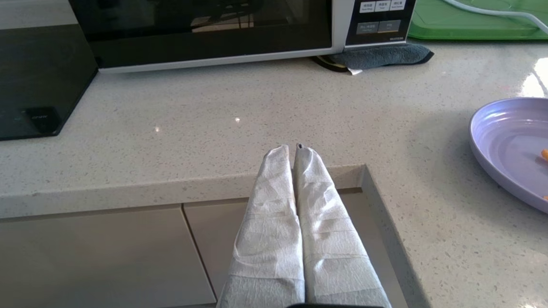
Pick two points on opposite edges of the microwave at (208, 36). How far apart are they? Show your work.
Real span ≈ 48.3 cm
Endpoints: (85, 36), (406, 36)
Span in pixels = 406 - 85 = 321 px
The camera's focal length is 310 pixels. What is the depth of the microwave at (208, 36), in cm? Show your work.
Depth = focal length × real span / span in pixels = 310 × 48.3 / 321 = 46.6 cm
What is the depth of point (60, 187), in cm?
34.9
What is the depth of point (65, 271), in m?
0.472
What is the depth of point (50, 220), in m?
0.391
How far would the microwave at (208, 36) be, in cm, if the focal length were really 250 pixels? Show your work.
Depth = focal length × real span / span in pixels = 250 × 48.3 / 321 = 37.6 cm
